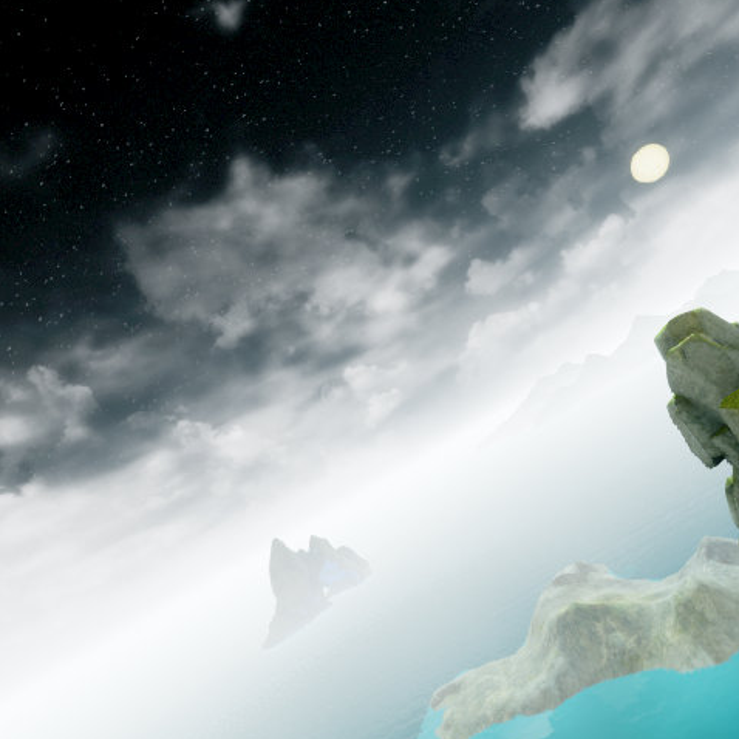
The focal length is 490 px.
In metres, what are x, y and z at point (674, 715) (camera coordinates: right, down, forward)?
(29.25, 33.08, 42.08)

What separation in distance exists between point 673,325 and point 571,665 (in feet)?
167

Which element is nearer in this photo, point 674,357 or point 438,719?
point 674,357

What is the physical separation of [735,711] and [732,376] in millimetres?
41952

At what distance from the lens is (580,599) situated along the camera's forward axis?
67.2 meters

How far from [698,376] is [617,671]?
48419mm

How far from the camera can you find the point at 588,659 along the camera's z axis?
52868 millimetres

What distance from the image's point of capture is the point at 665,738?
4142cm

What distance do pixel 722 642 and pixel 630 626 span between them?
1000 cm

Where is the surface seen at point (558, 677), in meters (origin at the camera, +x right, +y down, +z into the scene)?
(22.57, 36.61, 53.58)

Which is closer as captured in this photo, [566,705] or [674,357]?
[674,357]

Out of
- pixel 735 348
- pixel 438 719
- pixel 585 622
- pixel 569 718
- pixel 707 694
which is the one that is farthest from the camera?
pixel 438 719

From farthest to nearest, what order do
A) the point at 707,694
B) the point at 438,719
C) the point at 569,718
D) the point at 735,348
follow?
the point at 438,719
the point at 569,718
the point at 707,694
the point at 735,348

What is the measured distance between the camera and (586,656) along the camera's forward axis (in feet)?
174

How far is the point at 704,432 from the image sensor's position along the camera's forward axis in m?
19.1

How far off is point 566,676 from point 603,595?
53.8ft

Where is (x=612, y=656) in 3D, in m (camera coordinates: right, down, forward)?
(27.92, 32.84, 51.41)

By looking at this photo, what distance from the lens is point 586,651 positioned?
53.4m

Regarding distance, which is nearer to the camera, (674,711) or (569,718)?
(674,711)

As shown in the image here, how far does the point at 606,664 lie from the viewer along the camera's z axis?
2024 inches

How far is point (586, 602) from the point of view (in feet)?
214

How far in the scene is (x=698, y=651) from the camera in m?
45.2

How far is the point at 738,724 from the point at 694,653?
7.34 m
